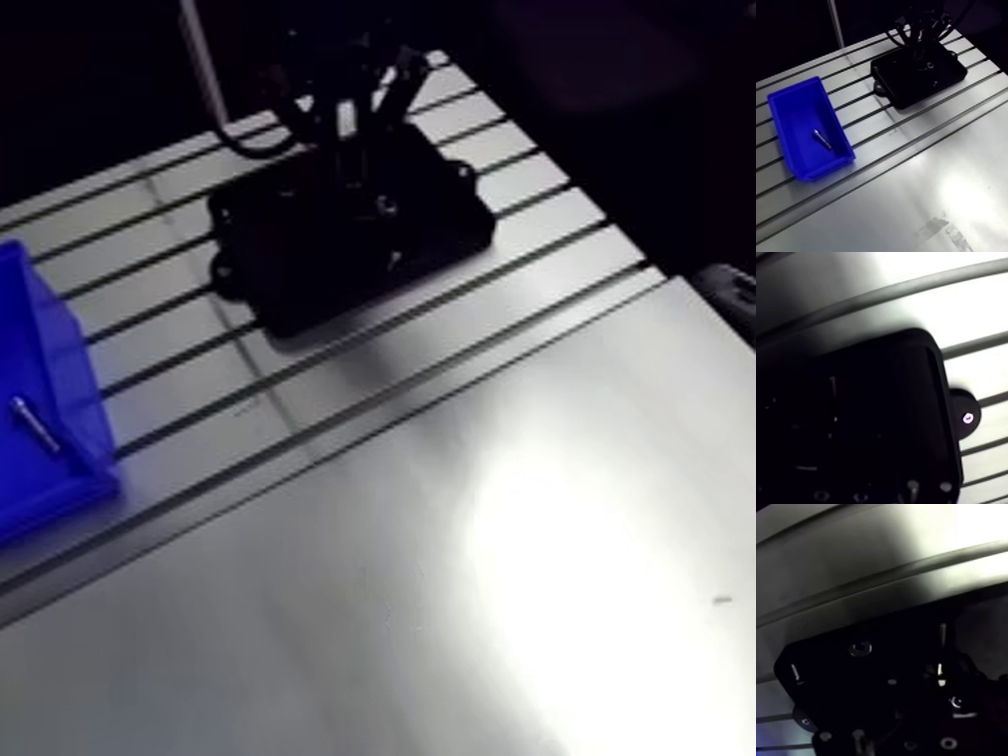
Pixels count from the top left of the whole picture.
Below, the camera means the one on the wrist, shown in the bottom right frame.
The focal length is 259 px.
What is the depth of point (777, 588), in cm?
16.5
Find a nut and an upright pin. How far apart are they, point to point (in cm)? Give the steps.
Nut: at (860, 648), depth ~ 18.3 cm
Upright pin: at (942, 635), depth ~ 17.2 cm
Offset in the image plane ~ 5.8 cm
Depth offset = 18.3 - 17.2 = 1.1 cm
Straight-line distance = sqrt(offset in the image plane**2 + depth offset**2) = sqrt(5.8**2 + 1.1**2) = 5.9 cm
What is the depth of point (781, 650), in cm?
19.2
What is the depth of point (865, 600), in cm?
17.1
